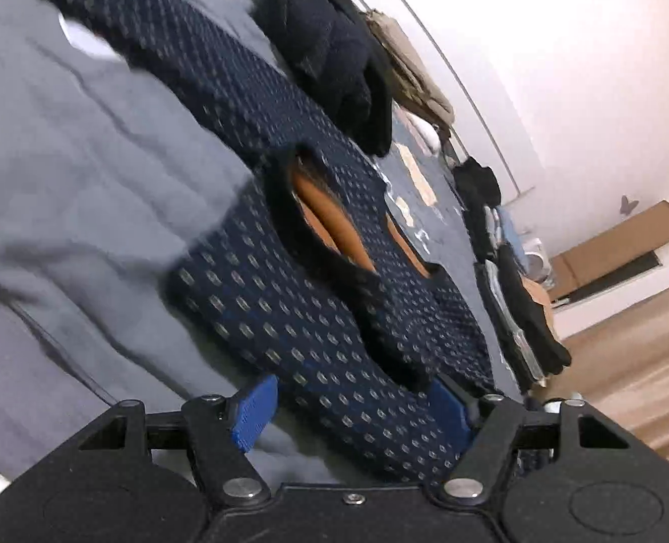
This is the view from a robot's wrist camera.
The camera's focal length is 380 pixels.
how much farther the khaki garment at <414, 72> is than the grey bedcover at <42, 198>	120.6 centimeters
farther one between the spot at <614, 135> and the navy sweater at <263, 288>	The spot at <614, 135>
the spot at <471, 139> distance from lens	174.4 centimeters
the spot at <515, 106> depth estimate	162.2 centimeters
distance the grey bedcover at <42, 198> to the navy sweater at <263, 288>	12.9 centimeters
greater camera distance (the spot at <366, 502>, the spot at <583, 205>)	The spot at <583, 205>
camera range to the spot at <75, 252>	13.1 centimeters
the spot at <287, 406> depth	19.1 centimeters
